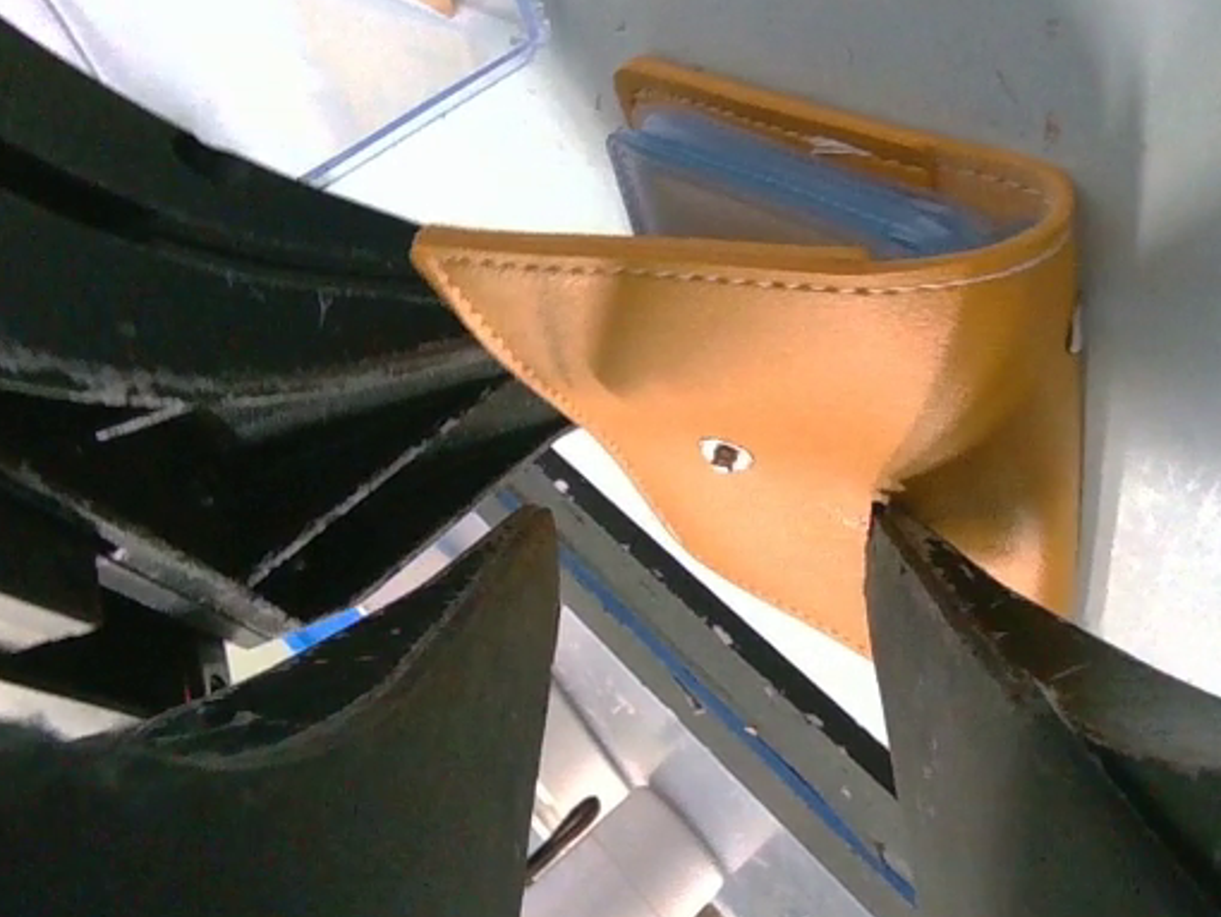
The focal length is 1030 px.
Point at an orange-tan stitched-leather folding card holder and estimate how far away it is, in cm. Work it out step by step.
Location: (803, 384)
Opposite edges: (419, 268), (1079, 440)
Apparent span = √((1079 - 419)² + (440 - 268)²) = 682 px
True span ≈ 8.3 cm
Depth = focal length · true span / apparent span = 1030 · 8.3 / 682 = 12.5 cm
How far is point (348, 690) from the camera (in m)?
0.079
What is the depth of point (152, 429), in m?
0.127
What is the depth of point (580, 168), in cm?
18.9
